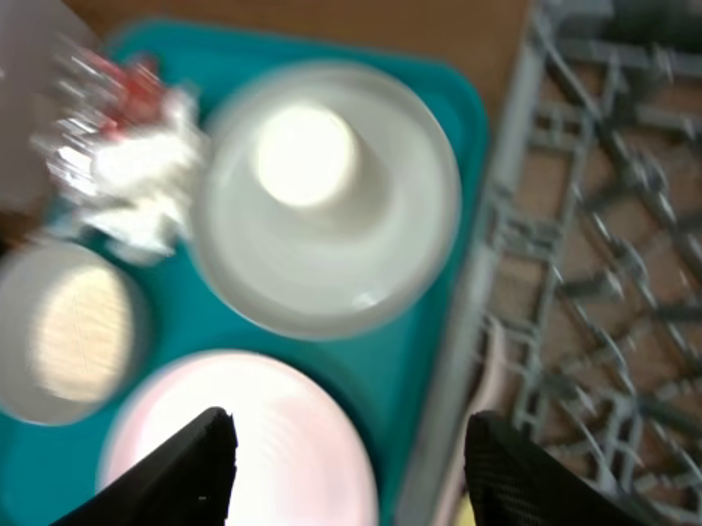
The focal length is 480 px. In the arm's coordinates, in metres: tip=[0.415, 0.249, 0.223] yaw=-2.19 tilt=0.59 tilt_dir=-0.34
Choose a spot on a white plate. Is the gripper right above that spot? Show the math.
White plate: at (318, 282)
Going straight down, the gripper lands at: (411, 359)
Gap right in the picture ≈ -0.062 m
Gap up in the picture ≈ 0.051 m
Picture right, in the arm's axes = (cos(yaw), sin(yaw)) = (cos(-2.19), sin(-2.19)) = (-0.580, -0.814)
Picture up, in the arm's axes = (-sin(yaw), cos(yaw)) = (0.814, -0.580)
Move = gap right * picture right + gap up * picture up = -0.062 * (-0.580, -0.814) + 0.051 * (0.814, -0.580) = (0.077, 0.021) m
New position = tip + move = (0.415, 0.249) + (0.077, 0.021) = (0.492, 0.270) m
Distance to move = sqrt(0.077^2 + 0.021^2) = 0.080 m
Lined up (within 0.02 m)? 0.080 >= 0.02, so no
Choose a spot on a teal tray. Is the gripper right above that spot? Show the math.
Teal tray: at (32, 475)
Going straight down, the gripper lands at: (411, 359)
Gap right in the picture ≈ -0.284 m
Gap up in the picture ≈ -0.092 m
Picture right, in the arm's axes = (cos(yaw), sin(yaw)) = (cos(-2.19), sin(-2.19)) = (-0.580, -0.814)
Picture up, in the arm's axes = (-sin(yaw), cos(yaw)) = (0.814, -0.580)
Move = gap right * picture right + gap up * picture up = -0.284 * (-0.580, -0.814) + (-0.092) * (0.814, -0.580) = (0.090, 0.285) m
New position = tip + move = (0.415, 0.249) + (0.090, 0.285) = (0.505, 0.534) m
Distance to move = sqrt(0.090^2 + 0.285^2) = 0.299 m
Lined up (within 0.02 m)? 0.299 >= 0.02, so no
